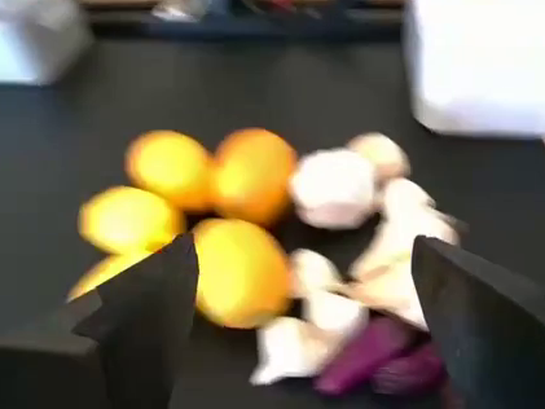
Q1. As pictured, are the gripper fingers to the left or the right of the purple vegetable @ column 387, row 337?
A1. left

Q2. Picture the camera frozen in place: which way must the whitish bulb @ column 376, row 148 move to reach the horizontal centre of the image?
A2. left

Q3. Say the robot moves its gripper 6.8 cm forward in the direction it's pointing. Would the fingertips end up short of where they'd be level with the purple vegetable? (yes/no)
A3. yes

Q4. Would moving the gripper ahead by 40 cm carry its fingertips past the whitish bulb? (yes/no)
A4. yes

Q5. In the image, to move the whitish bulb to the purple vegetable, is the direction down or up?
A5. down

